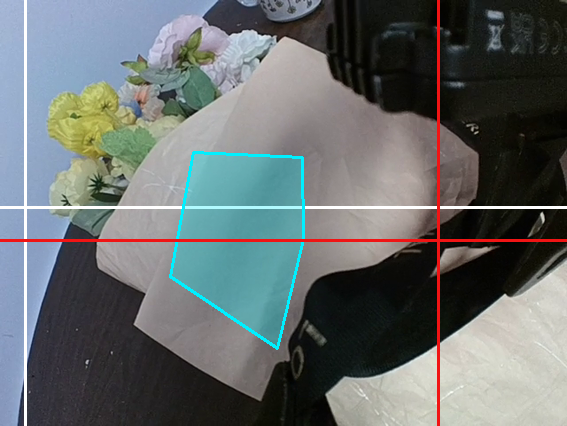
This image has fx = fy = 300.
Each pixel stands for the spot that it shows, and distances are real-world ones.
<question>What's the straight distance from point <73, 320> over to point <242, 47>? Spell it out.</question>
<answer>fifteen inches</answer>
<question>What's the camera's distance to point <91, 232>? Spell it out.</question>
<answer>nine inches</answer>
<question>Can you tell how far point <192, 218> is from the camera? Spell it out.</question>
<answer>seven inches</answer>
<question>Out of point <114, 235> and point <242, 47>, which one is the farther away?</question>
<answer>point <242, 47></answer>
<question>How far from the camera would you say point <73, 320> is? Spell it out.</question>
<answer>twelve inches</answer>
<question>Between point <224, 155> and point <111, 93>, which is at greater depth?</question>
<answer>point <111, 93></answer>
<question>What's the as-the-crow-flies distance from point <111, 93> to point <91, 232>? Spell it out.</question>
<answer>six inches</answer>
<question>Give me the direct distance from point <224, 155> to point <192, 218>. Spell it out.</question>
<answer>two inches</answer>
